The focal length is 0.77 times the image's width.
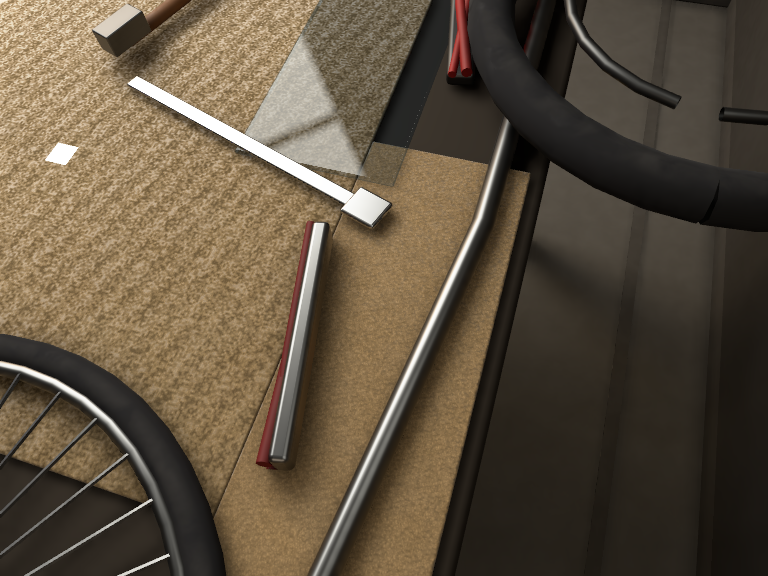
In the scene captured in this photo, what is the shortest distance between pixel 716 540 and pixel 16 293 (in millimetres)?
1238

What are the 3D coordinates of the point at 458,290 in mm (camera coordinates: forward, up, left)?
(650, -3, -81)

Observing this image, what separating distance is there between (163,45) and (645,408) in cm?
121.2

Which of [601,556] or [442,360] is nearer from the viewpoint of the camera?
[442,360]

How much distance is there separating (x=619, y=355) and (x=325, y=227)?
983mm

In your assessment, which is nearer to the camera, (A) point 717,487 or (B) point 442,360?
(B) point 442,360

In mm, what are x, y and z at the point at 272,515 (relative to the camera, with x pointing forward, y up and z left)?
(561, -214, 105)

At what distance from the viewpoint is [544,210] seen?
1.633m

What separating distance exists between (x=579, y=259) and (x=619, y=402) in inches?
15.34

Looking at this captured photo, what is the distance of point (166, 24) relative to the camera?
928 mm

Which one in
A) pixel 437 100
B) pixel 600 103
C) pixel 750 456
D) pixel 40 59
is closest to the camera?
pixel 437 100

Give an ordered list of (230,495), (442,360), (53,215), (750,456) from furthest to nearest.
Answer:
(750,456)
(53,215)
(442,360)
(230,495)

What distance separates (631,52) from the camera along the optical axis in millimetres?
1924

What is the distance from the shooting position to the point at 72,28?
935 millimetres

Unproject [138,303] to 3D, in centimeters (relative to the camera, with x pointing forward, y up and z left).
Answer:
(68.2, -1.8, 28.1)

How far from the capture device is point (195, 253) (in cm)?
71.2

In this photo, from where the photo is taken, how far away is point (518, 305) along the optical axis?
4.900 ft

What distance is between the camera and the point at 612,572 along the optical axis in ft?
3.902

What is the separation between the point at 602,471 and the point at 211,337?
3.178 ft

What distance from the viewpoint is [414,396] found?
596 mm

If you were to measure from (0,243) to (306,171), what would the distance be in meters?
0.386

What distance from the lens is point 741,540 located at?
1035 millimetres

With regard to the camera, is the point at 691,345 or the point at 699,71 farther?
the point at 699,71
